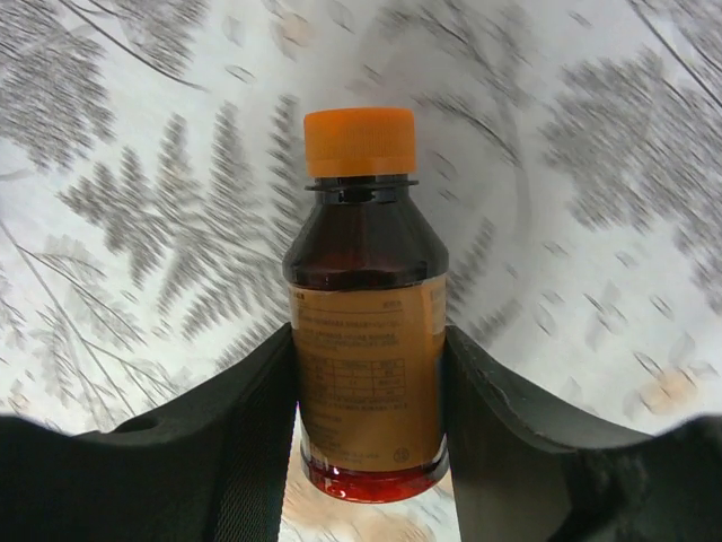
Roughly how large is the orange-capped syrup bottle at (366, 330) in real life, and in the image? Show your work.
Physical size ≈ 9.8 cm
Edges: (366, 108), (366, 501)
Size in the image = 501 - 108 = 393 px
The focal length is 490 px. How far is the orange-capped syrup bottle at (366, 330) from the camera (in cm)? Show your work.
Distance from the camera = focal length · physical size / size in the image = 490 · 9.8 / 393 = 12.2 cm
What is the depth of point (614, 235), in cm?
14.7
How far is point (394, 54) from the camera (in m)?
0.141
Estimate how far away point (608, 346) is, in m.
0.156
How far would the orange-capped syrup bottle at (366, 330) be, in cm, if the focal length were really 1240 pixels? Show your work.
Distance from the camera = focal length · physical size / size in the image = 1240 · 9.8 / 393 = 30.9 cm
